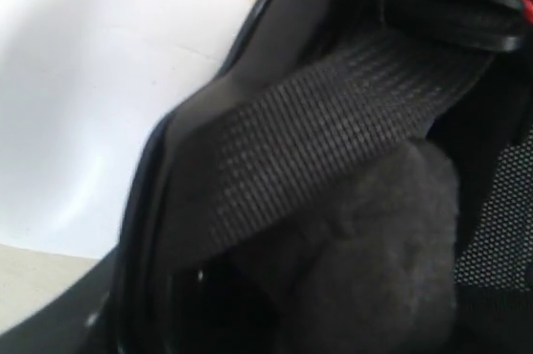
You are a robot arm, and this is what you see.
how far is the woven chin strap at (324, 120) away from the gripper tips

5.8 centimeters

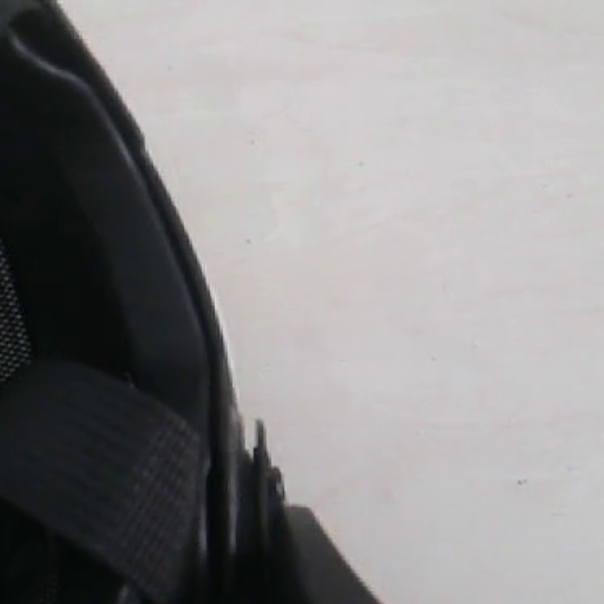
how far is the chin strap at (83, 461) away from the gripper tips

2.9 centimeters

